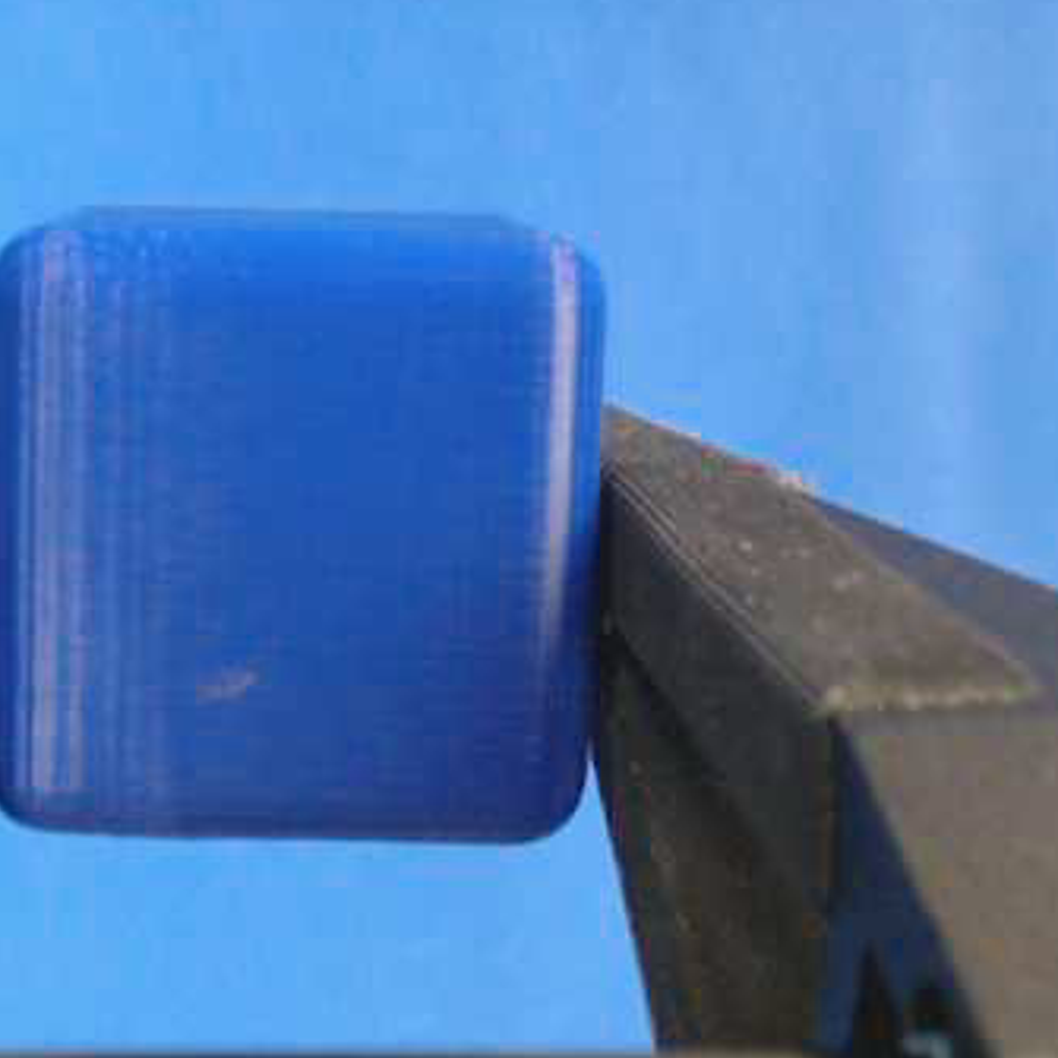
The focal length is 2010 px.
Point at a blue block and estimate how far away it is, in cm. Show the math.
Position in the image: (292, 566)
Opposite edges: (282, 837), (297, 211)
Size in pixels = √((297 - 282)² + (837 - 211)²) = 626 px
Physical size ≈ 4.0 cm
Distance = focal length × physical size / size in pixels = 2010 × 4.0 / 626 = 12.8 cm
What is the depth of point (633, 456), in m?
0.141
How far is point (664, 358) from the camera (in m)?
0.303
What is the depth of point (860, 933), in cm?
9.2
